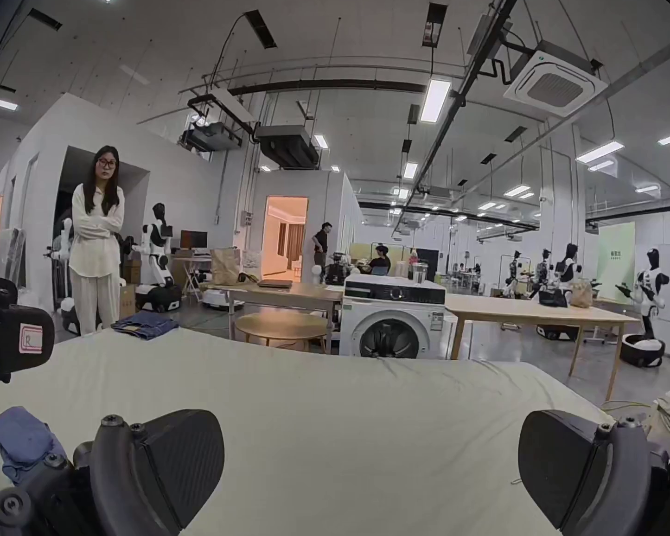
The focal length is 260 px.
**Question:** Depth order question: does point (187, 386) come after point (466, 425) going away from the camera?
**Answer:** Yes

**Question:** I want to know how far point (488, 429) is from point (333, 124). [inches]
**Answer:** 339.9

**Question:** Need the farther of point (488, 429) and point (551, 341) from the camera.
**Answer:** point (551, 341)

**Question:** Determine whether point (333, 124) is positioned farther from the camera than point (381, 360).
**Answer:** Yes

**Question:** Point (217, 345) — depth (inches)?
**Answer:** 40.2

